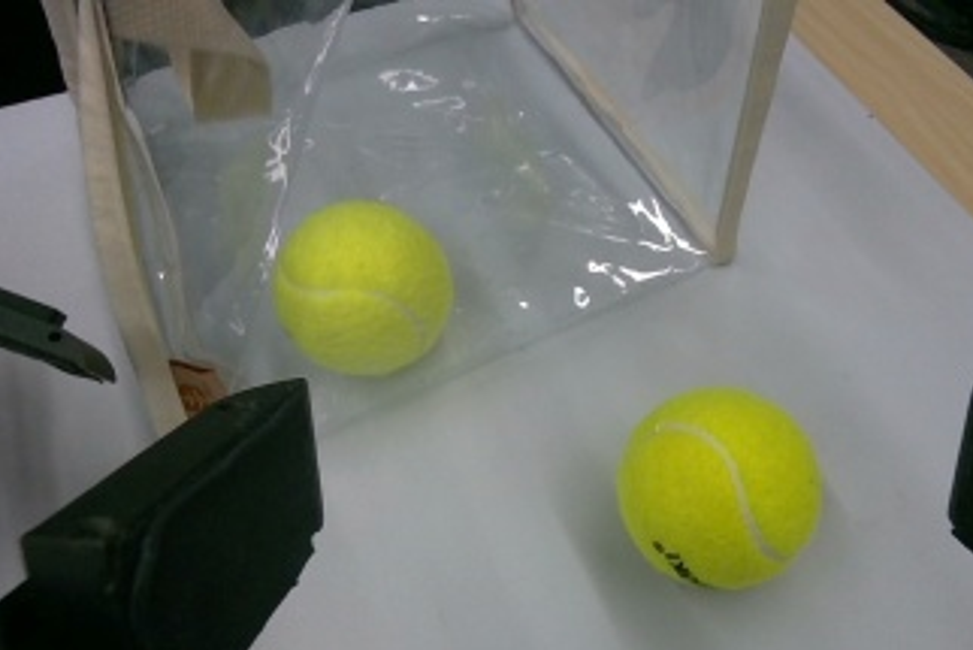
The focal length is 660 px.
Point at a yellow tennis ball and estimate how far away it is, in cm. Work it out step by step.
Position in the image: (720, 488)
Opposite edges: (617, 488), (823, 488)
Apparent size = 823 - 617 = 206 px
Physical size: about 6.4 cm
Depth = focal length * physical size / apparent size = 660 * 6.4 / 206 = 20.5 cm
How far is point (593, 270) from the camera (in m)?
0.302
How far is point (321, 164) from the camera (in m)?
0.330
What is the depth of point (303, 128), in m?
0.340
